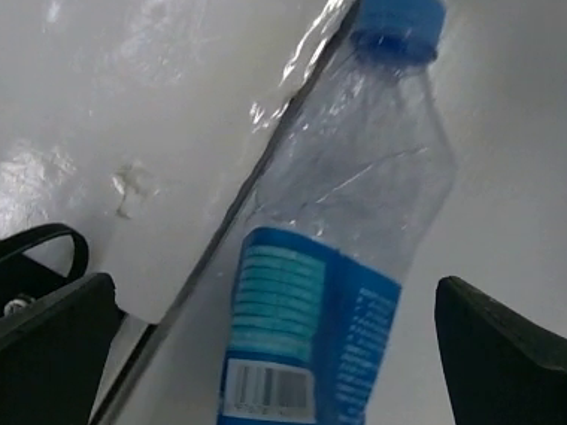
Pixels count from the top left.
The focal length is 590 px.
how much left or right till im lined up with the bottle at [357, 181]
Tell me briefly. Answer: From here, 30 millimeters right.
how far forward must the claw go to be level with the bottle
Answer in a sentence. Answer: It's 81 millimeters.
